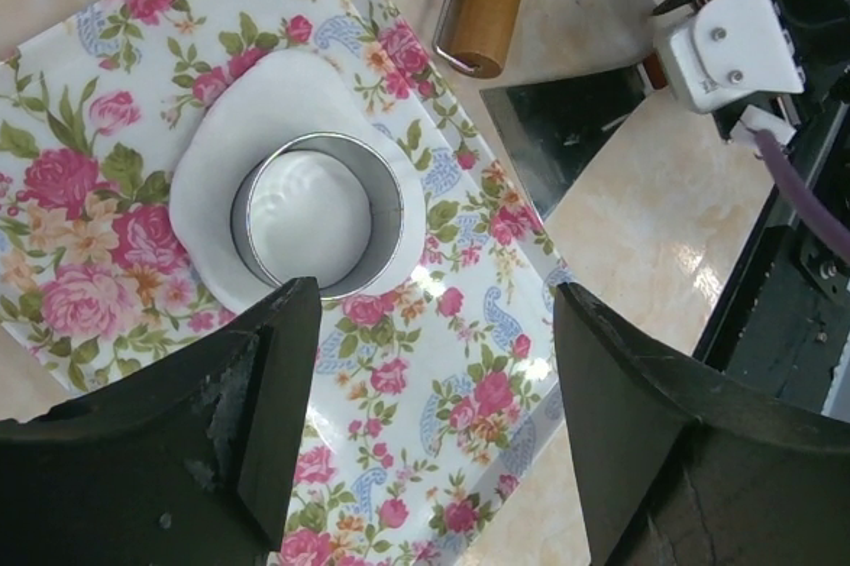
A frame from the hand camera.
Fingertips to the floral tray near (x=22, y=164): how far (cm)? 18.5 cm
